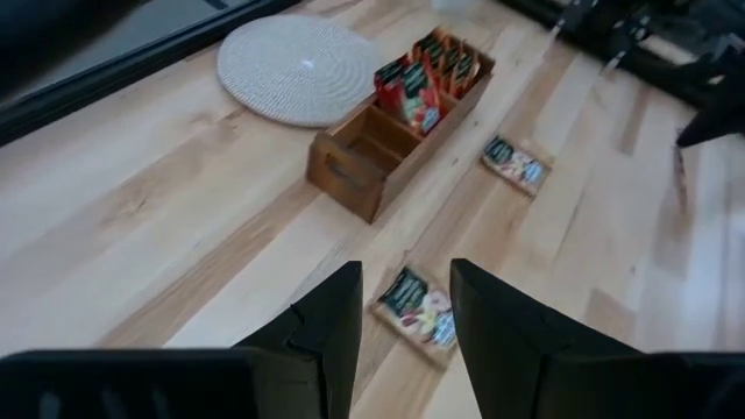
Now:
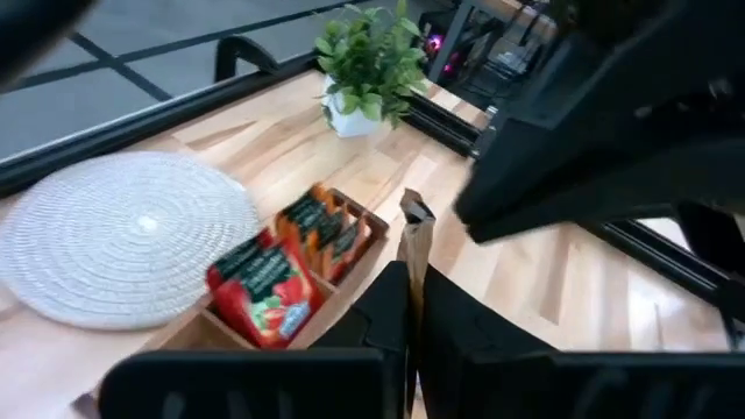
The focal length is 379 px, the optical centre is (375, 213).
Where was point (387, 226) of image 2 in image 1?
[493, 63]
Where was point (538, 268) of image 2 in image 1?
[617, 118]
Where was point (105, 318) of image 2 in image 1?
[298, 118]
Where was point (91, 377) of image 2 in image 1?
[296, 153]
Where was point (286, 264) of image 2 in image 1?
[425, 76]
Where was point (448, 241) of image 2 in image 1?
[537, 93]
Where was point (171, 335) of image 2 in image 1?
[355, 116]
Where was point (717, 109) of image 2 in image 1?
out of view
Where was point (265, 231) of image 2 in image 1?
[404, 57]
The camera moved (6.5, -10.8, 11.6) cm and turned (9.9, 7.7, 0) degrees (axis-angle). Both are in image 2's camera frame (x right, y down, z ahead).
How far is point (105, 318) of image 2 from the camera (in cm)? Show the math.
In image 1: (298, 118)
Lens distortion: small
Without the rotation = (298, 118) rotated by (-9.9, -7.7, 0) degrees = (246, 183)
Shift in x = 246 − 105 = 141 px
Pixels from centre = 246 − 375 = -129 px
Depth = (focal length × move right − pixels from centre × move ahead) ÷ shift = (379 × 6.5 − (-129) × 11.6) ÷ 141 = (2463.5 − (-1496.4)) ÷ 141 = 3959.9 ÷ 141 = 28.1 cm
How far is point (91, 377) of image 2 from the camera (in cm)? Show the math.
In image 1: (296, 153)
Lens distortion: small
Without the rotation = (296, 153) rotated by (-9.9, -7.7, 0) degrees = (242, 218)
Shift in y = 218 − 377 = -159 px
Pixels from centre = 218 − 213 = 5 px
Depth = (focal length × move down − pixels from centre × move ahead) ÷ shift = (379 × (-10.8) − 5 × 11.6) ÷ (-159) = (-4093.2 − 58) ÷ (-159) = -4151.2 ÷ (-159) = 26.1 cm
